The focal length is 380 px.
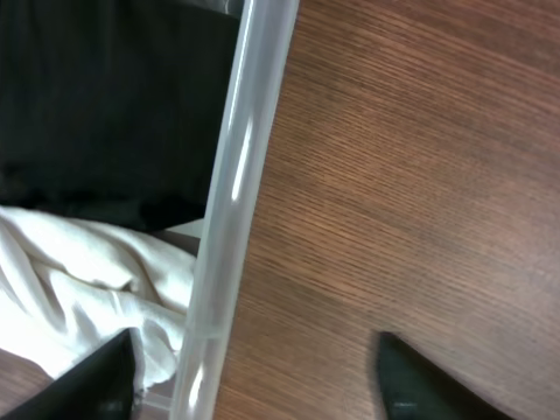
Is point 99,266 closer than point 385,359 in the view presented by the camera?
No

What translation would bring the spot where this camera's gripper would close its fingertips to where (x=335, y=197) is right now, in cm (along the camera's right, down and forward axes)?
(3.5, -4.1, 11.8)

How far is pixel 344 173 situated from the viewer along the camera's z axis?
0.210 m

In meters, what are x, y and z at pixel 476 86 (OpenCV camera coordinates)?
(0.101, -0.063, 0.197)

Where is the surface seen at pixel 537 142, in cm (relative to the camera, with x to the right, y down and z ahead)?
(13.3, -3.5, 19.9)

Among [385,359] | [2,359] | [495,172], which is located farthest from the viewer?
[2,359]

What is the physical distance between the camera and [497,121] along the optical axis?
199mm

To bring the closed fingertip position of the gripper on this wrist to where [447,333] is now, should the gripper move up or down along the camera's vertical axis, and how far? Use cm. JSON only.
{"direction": "down", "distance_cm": 3.6}

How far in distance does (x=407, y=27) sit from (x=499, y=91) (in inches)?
2.26

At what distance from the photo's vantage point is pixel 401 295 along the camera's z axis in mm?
219

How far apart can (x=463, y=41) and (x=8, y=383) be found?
35.5cm

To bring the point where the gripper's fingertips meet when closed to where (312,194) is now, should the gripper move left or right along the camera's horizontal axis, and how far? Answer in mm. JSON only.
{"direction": "right", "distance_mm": 22}

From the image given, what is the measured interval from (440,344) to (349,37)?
17.9cm

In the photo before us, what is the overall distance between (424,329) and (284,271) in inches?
3.44

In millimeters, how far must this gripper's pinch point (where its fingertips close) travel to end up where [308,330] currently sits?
140

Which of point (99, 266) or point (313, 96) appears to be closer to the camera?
point (99, 266)

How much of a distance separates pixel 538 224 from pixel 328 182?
4.47 inches

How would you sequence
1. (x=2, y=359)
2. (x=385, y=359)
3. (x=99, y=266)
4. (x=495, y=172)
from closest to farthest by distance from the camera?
1. (x=385, y=359)
2. (x=99, y=266)
3. (x=495, y=172)
4. (x=2, y=359)

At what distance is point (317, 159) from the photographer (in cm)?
21.0

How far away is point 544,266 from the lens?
20.9cm

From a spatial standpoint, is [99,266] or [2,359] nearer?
[99,266]

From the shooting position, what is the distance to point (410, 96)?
20.0 centimetres

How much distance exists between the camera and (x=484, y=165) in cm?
20.3

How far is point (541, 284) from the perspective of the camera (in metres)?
0.211

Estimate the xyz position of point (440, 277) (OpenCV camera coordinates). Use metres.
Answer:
(0.090, 0.038, 0.215)

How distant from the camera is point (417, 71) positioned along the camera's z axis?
0.198 m
